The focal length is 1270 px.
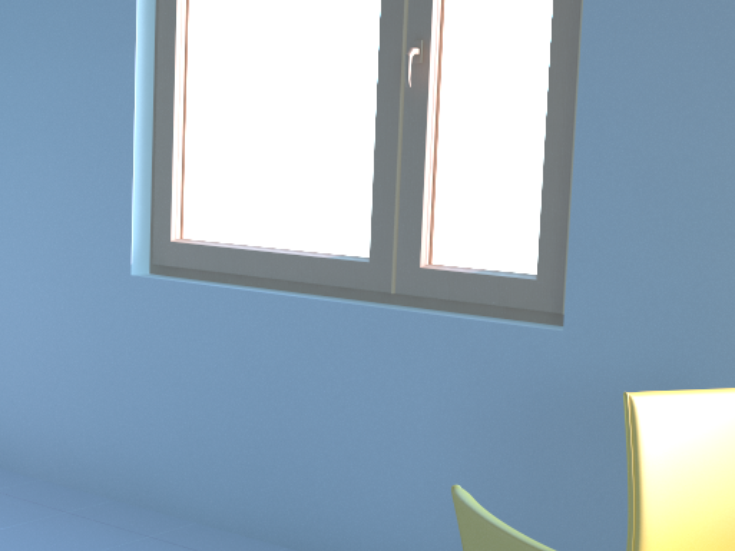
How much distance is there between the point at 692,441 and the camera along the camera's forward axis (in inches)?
91.5

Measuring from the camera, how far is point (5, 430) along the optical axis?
428 cm

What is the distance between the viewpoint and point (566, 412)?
9.87ft

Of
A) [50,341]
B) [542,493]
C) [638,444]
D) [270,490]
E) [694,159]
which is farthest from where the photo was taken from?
[50,341]

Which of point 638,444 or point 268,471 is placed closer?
point 638,444

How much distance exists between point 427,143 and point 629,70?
0.61 m

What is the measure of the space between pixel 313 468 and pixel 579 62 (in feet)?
4.31

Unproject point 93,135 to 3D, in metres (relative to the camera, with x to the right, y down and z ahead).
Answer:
(-0.84, -0.43, 3.94)

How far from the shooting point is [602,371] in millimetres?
2949

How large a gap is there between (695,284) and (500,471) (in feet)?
2.28

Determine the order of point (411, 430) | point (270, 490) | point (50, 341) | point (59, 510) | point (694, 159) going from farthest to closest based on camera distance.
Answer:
point (50, 341), point (59, 510), point (270, 490), point (411, 430), point (694, 159)

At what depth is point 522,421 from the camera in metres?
3.08

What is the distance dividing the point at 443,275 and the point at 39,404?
1.61 meters

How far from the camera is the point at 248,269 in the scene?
3.66 meters

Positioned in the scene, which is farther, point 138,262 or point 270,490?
point 138,262

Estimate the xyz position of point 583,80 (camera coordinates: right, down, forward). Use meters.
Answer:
(0.50, -0.45, 2.94)

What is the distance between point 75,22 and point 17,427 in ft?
4.40

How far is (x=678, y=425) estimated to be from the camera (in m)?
2.32

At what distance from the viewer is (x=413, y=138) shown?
330 centimetres

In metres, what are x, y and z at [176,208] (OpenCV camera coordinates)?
(-0.57, -0.20, 3.84)

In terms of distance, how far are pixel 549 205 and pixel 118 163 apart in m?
1.46

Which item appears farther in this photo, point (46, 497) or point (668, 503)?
point (46, 497)

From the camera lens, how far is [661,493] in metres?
2.27
